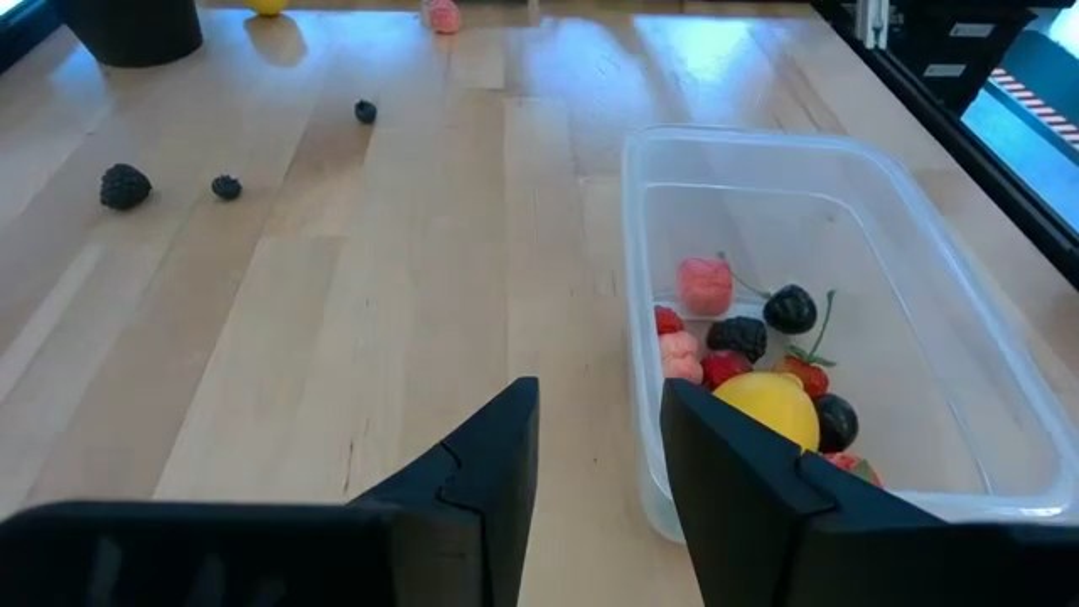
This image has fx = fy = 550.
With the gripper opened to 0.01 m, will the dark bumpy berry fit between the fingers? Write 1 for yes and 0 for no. 0
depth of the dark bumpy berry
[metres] 0.326 m.
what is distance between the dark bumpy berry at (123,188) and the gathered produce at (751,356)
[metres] 0.373 m.
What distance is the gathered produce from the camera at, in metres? 0.270 m.
